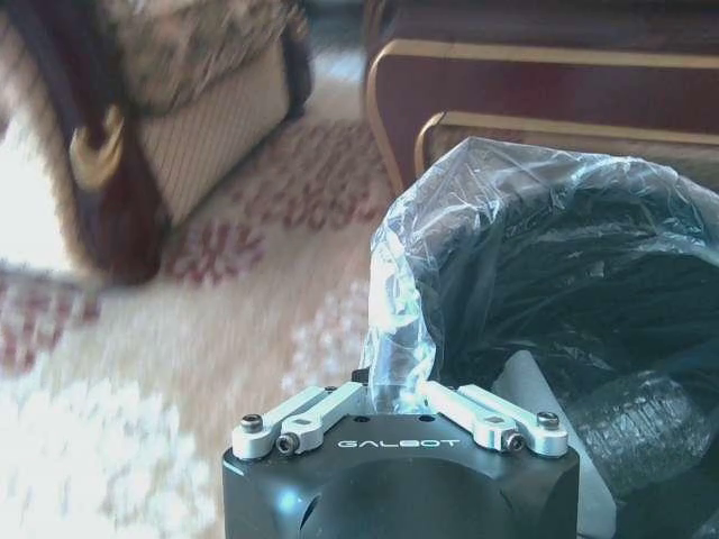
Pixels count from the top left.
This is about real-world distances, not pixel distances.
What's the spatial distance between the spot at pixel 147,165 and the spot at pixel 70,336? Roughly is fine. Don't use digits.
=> Thirteen inches.
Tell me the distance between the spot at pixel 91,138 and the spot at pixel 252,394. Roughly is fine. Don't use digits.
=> Eighteen inches.
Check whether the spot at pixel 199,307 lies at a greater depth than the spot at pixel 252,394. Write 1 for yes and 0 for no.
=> 1
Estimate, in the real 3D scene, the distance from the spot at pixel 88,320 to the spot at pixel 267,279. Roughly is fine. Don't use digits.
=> Thirteen inches.
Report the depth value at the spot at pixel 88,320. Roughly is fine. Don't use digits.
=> Thirty-two inches.
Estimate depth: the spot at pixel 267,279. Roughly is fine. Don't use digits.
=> Thirty-five inches.
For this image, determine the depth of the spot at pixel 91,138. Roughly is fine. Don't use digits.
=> Twenty-seven inches.
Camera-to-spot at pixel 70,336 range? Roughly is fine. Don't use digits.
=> Thirty-one inches.
